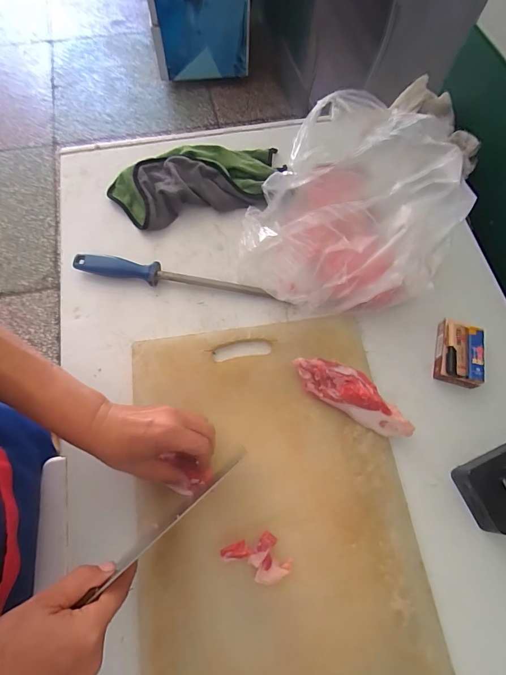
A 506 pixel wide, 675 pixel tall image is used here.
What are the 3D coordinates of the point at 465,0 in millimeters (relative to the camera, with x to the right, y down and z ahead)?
(635, -1005, 1040)

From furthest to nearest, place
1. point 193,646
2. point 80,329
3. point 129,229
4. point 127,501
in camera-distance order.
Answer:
point 129,229 → point 80,329 → point 127,501 → point 193,646

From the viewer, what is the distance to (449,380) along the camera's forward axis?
49.6cm

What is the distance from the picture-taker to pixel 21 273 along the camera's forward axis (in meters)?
1.485

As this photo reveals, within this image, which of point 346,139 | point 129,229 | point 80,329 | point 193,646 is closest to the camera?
point 193,646

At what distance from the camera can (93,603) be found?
29.4 centimetres

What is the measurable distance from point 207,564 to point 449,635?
0.927 ft

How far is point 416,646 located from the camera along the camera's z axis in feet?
1.250

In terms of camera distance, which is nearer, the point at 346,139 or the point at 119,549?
the point at 119,549

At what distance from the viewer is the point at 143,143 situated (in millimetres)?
646

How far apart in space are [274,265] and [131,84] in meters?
2.059

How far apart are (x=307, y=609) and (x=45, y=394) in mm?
364

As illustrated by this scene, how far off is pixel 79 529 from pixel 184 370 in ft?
0.743

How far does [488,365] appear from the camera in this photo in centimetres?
51.9

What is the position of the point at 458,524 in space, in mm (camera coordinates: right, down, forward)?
(257, 234, 435)

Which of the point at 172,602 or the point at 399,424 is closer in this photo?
the point at 172,602

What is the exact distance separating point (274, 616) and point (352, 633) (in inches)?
3.37

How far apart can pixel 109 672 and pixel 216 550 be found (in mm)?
149

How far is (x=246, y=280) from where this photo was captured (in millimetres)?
526

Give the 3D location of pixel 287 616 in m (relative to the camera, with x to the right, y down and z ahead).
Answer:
(0.038, 0.308, 0.384)

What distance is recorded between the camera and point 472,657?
1.261 ft

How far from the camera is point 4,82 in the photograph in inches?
74.06

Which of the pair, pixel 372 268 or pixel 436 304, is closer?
pixel 372 268
